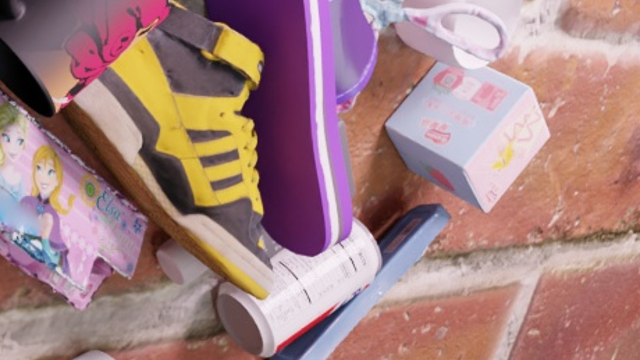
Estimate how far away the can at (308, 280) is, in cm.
106.0
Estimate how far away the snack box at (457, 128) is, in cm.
111.0
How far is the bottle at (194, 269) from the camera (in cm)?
99.8
